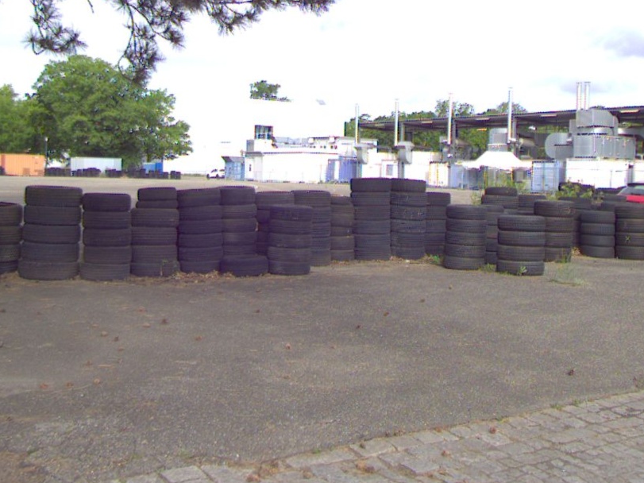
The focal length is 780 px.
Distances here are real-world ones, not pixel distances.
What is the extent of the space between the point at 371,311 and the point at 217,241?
12.3 ft

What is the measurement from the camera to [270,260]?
10949 millimetres

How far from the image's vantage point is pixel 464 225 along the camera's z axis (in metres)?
12.0

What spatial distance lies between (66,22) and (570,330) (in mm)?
5354

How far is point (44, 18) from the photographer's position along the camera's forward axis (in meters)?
6.44

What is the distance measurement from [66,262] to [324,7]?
5.15 meters

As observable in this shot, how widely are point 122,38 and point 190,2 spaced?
1.07m

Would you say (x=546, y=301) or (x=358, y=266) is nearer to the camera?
(x=546, y=301)

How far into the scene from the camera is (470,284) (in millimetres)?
10013

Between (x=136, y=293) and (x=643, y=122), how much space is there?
6547 cm

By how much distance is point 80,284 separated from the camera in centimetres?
921

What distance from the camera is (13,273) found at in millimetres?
9869

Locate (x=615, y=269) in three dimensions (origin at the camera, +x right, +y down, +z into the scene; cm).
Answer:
(439, 38, 1214)

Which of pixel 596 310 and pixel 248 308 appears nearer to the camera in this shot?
pixel 248 308

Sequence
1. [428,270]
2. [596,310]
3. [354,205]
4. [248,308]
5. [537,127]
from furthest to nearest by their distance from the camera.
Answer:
[537,127] → [354,205] → [428,270] → [596,310] → [248,308]

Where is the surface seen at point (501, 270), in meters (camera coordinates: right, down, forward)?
(2.54, 0.38, 11.45)

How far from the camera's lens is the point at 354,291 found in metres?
9.39

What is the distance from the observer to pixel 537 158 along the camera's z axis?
219 feet

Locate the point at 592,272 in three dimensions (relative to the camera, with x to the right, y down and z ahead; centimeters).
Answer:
(391, 41, 1172)

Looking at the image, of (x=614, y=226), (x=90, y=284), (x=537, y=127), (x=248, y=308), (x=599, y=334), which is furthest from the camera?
(x=537, y=127)

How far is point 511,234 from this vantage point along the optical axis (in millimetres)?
11564

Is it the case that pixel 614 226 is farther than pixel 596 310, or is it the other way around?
pixel 614 226

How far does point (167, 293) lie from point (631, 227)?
33.3 ft
